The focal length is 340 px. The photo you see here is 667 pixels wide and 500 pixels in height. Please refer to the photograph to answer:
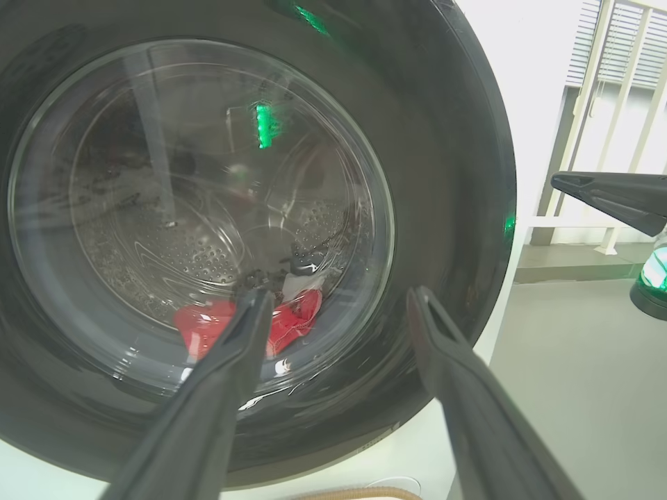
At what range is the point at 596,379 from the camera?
0.790m

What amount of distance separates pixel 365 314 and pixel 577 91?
1208 millimetres

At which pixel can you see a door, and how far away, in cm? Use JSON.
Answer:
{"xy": [443, 208], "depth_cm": 27.0}

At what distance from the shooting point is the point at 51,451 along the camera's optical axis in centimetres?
28.5

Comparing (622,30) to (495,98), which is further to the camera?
(622,30)

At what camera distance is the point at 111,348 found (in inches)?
12.45

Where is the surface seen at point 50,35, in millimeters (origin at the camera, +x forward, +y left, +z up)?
(190, 167, 127)

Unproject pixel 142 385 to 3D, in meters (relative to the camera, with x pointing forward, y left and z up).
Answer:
(0.325, 0.182, -0.130)

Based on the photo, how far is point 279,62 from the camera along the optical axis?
22.5cm

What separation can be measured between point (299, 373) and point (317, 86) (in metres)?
0.273

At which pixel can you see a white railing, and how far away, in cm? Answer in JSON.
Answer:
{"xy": [624, 104], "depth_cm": 108.4}

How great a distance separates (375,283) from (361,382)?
0.321 ft

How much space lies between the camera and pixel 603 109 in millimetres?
1086

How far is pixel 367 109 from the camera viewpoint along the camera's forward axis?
9.57 inches

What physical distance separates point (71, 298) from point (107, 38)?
21.7cm

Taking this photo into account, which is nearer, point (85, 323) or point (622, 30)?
point (85, 323)

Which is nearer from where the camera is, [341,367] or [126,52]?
[126,52]

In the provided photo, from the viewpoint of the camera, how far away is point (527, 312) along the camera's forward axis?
1.054 metres

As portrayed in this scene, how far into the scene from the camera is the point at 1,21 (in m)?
0.175
